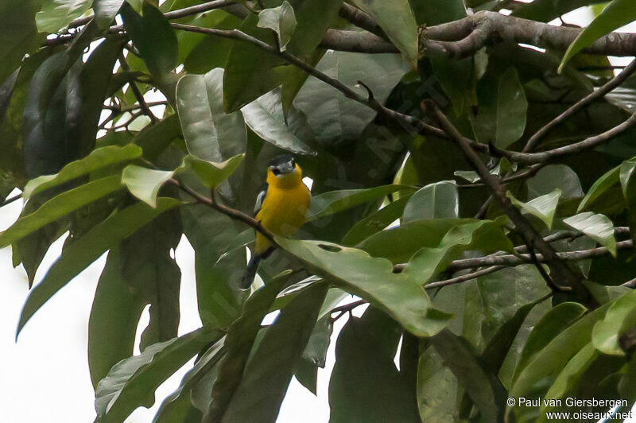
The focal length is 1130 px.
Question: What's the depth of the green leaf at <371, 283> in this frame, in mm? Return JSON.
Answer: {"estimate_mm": 844}

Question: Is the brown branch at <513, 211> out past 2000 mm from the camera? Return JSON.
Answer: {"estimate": false}

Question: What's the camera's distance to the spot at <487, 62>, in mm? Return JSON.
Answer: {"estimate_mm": 1180}

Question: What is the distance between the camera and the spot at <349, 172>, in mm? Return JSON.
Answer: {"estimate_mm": 1190}

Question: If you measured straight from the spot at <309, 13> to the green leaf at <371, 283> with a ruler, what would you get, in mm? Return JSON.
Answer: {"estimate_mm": 311}

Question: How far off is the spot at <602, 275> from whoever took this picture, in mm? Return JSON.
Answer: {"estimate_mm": 1148}

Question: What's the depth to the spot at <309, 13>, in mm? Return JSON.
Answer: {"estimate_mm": 1040}

